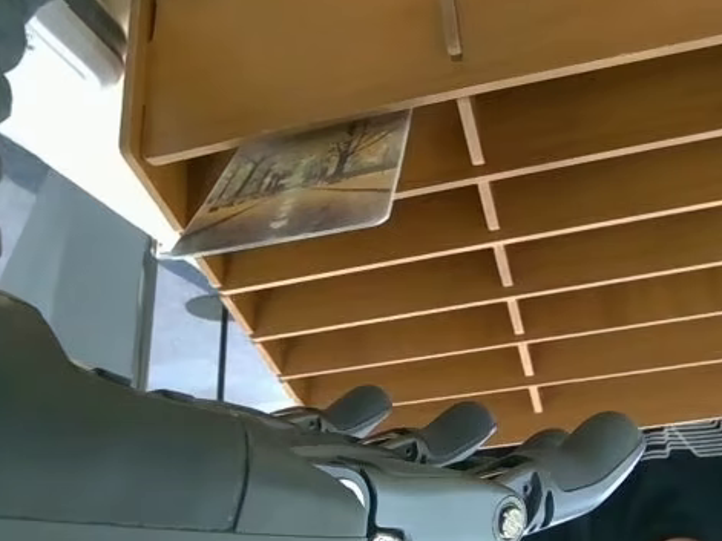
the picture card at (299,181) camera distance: 17 cm.
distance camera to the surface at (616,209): 19 cm.
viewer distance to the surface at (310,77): 19 cm.
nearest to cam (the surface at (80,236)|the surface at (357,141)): The surface at (357,141).
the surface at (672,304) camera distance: 22 cm.
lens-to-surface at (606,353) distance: 24 cm.
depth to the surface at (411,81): 18 cm.
